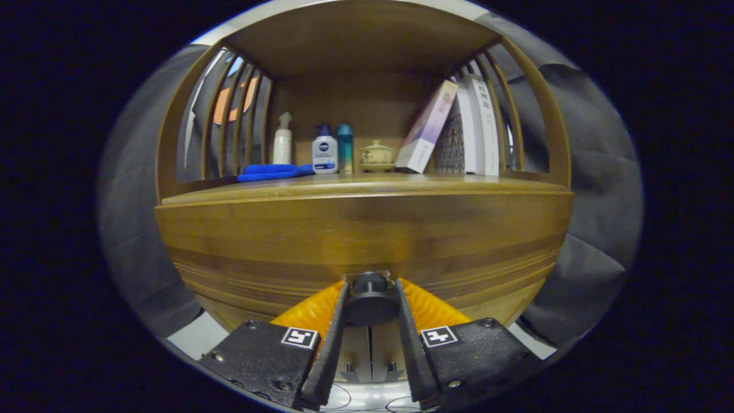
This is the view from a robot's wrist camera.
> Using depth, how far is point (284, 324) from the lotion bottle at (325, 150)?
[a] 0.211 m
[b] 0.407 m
[b]
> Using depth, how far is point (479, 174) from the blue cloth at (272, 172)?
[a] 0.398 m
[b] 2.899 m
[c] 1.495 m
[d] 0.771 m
[a]
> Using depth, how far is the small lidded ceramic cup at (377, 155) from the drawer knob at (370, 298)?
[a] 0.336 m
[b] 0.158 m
[a]
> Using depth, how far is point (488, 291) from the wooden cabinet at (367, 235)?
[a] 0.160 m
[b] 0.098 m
[a]
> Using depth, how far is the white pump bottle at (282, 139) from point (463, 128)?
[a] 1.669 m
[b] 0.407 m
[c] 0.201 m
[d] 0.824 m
[b]
